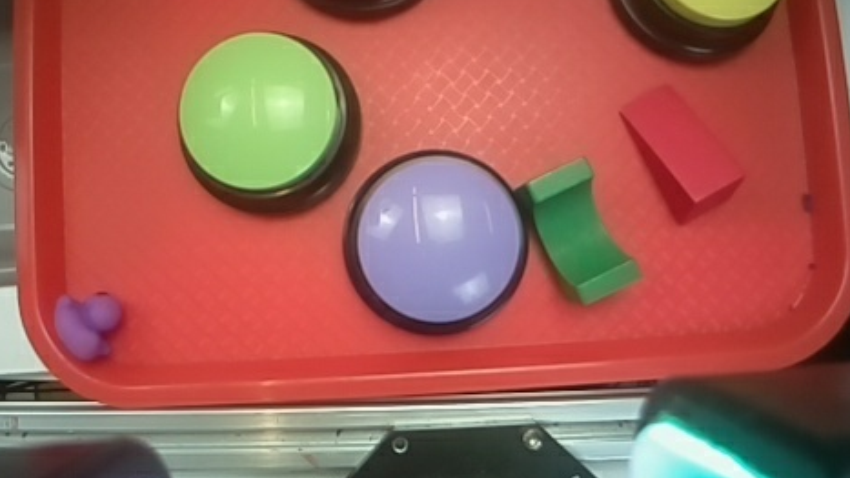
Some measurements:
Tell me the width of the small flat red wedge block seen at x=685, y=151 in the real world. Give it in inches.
approx. 1.4 inches

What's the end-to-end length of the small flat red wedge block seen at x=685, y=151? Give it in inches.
approx. 2.5 inches

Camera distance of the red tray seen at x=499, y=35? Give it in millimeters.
approx. 306 millimeters

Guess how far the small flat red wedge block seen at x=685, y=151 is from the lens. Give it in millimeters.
approx. 289 millimeters

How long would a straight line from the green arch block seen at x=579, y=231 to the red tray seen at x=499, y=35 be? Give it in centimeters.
approx. 10.9 centimeters

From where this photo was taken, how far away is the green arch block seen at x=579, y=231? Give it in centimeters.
approx. 29.2 centimeters

